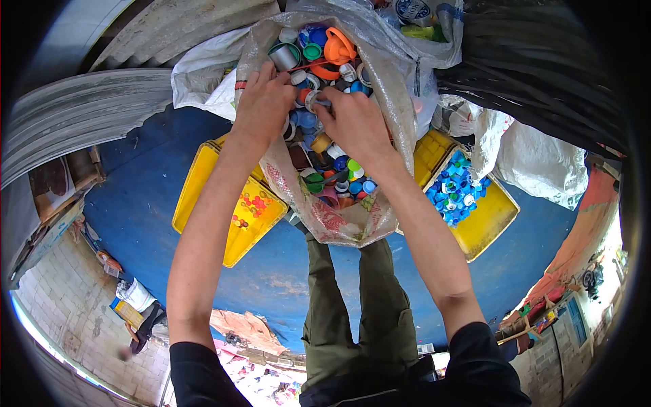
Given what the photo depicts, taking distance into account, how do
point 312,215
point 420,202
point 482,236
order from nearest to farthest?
point 420,202 → point 312,215 → point 482,236

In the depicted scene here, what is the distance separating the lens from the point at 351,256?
136.7 centimetres

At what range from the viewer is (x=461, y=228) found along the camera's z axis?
1.05 meters

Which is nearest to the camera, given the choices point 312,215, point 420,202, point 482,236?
point 420,202

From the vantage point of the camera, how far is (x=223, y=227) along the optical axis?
9.45 inches

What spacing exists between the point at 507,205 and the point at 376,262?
873mm

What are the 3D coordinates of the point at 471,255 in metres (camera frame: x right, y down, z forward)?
(0.850, 0.285, 0.907)

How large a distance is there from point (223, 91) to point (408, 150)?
374 mm

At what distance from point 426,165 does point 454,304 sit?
1.977ft

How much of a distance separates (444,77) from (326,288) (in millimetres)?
798

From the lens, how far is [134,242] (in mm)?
1713

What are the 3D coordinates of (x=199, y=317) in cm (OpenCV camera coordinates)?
(-16.1, 15.1, 21.6)

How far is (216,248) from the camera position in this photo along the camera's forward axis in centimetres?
23.4

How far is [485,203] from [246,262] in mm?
1738

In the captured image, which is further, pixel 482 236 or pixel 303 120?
pixel 482 236

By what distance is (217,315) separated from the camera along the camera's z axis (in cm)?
238.0

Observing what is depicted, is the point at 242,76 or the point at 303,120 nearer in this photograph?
the point at 242,76

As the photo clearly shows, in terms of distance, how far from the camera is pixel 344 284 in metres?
1.63

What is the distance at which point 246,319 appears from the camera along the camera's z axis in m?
2.28

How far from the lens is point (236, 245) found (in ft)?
3.93

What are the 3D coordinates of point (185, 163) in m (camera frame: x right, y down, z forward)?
(-0.791, -0.246, 1.033)

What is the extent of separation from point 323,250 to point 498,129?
2.880ft
